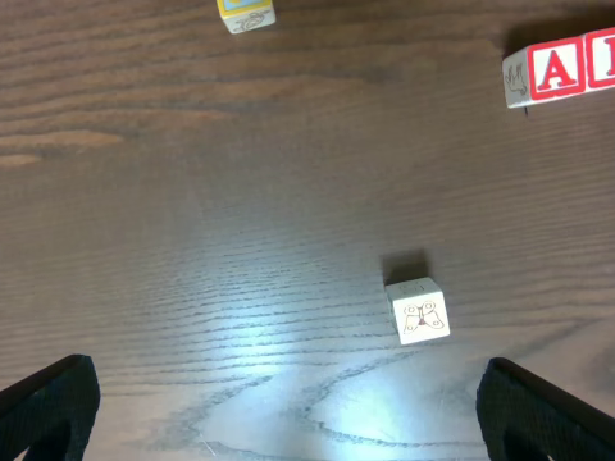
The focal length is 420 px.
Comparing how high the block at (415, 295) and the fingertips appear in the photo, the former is higher.
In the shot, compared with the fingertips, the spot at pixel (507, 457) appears lower.
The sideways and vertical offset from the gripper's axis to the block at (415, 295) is 7.9 cm to the right and 7.1 cm down.
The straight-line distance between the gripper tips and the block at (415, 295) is 17.2 cm.
